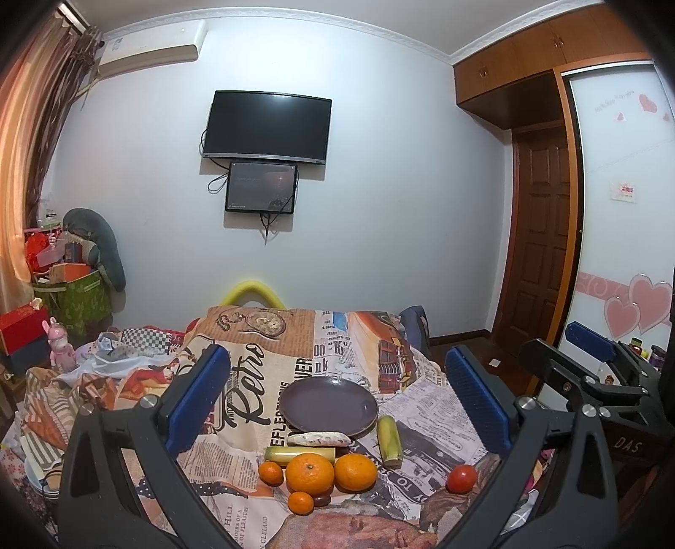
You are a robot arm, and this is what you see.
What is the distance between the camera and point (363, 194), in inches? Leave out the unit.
63.7
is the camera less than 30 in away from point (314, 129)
No
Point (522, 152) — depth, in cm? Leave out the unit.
172.0
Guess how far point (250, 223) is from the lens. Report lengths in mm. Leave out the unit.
1451
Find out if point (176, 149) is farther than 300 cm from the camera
No
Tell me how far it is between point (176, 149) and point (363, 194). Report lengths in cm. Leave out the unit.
122.5
